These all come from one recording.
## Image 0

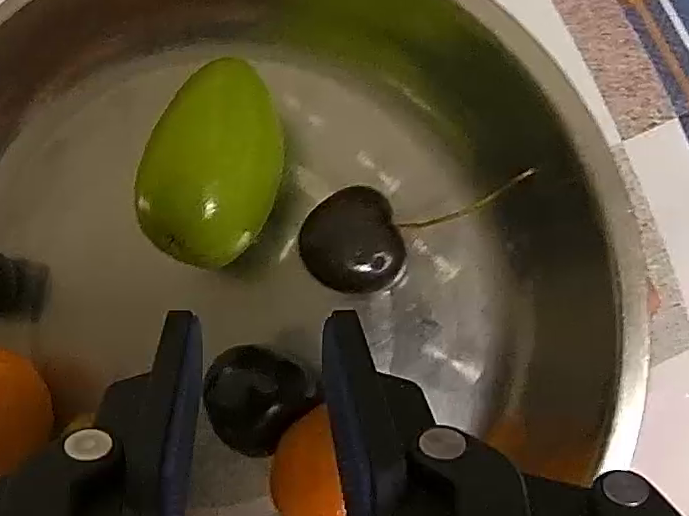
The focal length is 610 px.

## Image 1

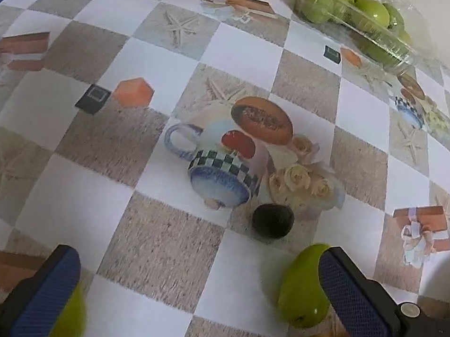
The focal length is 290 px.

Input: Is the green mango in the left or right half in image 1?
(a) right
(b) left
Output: b
